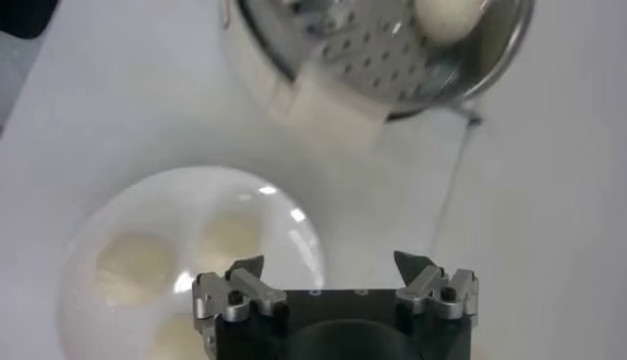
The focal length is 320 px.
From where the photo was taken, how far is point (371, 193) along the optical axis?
1.641 ft

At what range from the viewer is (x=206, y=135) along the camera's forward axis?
0.411 meters

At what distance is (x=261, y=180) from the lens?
1.344ft

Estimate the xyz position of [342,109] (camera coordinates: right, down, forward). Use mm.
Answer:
(21, -62, 261)

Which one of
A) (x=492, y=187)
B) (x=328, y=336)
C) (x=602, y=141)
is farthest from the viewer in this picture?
(x=602, y=141)

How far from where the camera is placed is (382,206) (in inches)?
19.97

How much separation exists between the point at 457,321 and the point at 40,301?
1.401 feet

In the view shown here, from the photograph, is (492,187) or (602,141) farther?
(602,141)

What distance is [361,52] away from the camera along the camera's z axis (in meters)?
0.328

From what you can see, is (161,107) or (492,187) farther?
(492,187)

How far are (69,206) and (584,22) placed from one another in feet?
3.137

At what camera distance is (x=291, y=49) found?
26.6cm

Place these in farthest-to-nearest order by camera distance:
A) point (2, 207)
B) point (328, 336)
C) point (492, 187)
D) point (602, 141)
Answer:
1. point (602, 141)
2. point (492, 187)
3. point (2, 207)
4. point (328, 336)

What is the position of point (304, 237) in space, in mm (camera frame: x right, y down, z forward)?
(-16, 69, 438)

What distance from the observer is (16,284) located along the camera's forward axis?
1.131 ft

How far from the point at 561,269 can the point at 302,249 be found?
576mm

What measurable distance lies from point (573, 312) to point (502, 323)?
210 mm

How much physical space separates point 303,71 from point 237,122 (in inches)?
7.61

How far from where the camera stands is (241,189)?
0.408 m

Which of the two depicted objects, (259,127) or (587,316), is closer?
(259,127)

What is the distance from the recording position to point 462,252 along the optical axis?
0.562 m

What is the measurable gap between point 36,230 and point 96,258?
0.225ft

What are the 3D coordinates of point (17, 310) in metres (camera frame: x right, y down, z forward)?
(-0.322, 0.134, 0.346)
